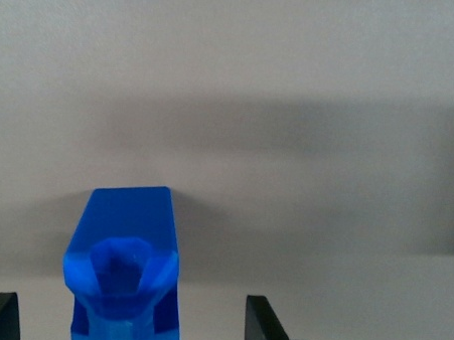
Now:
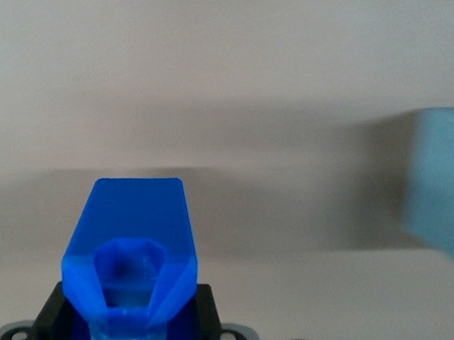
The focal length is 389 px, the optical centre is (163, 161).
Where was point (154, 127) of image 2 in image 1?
[234, 101]
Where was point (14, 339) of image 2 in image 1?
on the gripper
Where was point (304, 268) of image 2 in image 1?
[390, 273]
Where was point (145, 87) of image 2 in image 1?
[227, 51]
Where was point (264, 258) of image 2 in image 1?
[345, 260]
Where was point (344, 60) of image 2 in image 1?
out of view
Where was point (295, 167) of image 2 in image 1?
[393, 156]
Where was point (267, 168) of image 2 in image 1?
[360, 156]
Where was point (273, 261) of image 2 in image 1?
[355, 264]
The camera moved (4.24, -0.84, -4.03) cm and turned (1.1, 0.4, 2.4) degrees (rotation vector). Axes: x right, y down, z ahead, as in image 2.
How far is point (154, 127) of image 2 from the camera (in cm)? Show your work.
In image 1: (234, 101)
Lens distortion: small
Corrected for the turn = (234, 101) rotated by (-1.1, -0.4, -2.4) degrees = (229, 106)
Shift in x = 229 - 154 = 75 px
Pixels from centre = 229 - 163 = 66 px
Depth = (focal length * move right - pixels from centre * move ahead) / shift = (389 * 4.24 - 66 * (-4.03)) / 75 = (1649.36 - (-265.98)) / 75 = 1915.34 / 75 = 25.5 cm
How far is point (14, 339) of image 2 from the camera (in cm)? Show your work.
In image 1: it moves with the camera, so can't triangulate
Depth ~ 10.4 cm
